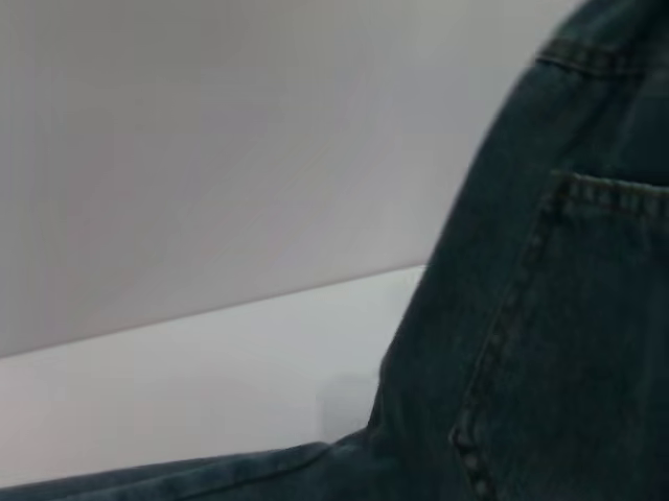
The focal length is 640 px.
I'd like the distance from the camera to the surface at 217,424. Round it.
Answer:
31 centimetres
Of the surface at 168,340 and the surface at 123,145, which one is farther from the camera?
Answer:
the surface at 168,340
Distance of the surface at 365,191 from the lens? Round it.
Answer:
49 centimetres
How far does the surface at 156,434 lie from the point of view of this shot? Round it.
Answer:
29 centimetres
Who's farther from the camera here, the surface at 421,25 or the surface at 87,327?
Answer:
the surface at 421,25
